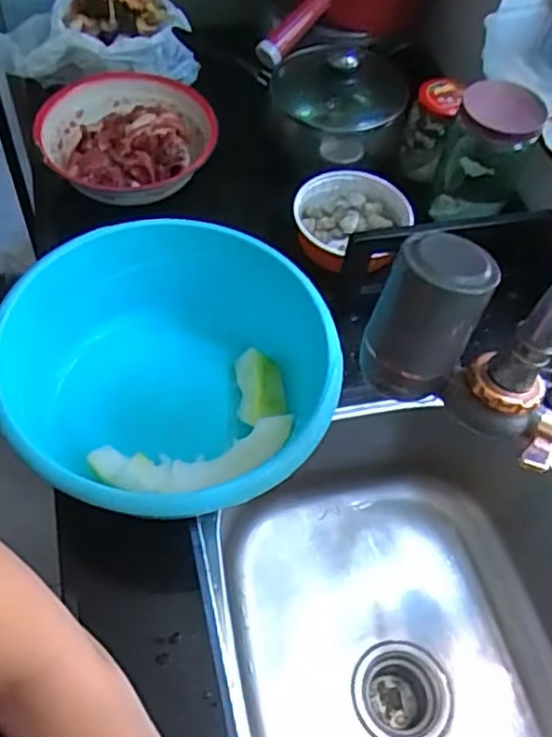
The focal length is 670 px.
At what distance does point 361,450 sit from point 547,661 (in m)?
0.317

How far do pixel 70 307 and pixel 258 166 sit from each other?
42.3cm

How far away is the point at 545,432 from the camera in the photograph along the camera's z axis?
45.2 cm

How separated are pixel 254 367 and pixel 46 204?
798mm

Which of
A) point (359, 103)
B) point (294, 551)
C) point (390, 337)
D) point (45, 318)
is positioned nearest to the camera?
point (390, 337)

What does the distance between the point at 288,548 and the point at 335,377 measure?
0.316 m

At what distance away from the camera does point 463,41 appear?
905 mm

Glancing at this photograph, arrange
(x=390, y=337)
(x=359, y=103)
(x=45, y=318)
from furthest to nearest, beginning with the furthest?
(x=359, y=103) → (x=45, y=318) → (x=390, y=337)

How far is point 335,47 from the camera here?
3.037ft

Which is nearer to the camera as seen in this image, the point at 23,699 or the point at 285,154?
the point at 23,699

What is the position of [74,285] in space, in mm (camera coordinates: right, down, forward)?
(-215, -88, 704)

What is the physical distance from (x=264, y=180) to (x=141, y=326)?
1.234 feet

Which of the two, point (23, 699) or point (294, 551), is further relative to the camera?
point (294, 551)

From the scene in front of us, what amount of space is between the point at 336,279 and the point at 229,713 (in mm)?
469

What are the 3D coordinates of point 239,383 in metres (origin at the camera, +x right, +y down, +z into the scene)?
(-0.039, 0.016, 0.708)

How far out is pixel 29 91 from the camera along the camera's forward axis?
1046mm

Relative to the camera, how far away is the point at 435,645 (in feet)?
2.665

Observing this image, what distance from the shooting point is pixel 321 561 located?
0.846 meters

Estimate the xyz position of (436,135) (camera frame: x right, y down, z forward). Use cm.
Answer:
(20.3, -29.7, 87.6)

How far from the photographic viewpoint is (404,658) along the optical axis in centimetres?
80.6

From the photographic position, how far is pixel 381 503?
87.4 cm

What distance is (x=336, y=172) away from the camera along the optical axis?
34.26 inches

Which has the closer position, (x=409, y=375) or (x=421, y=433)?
(x=409, y=375)
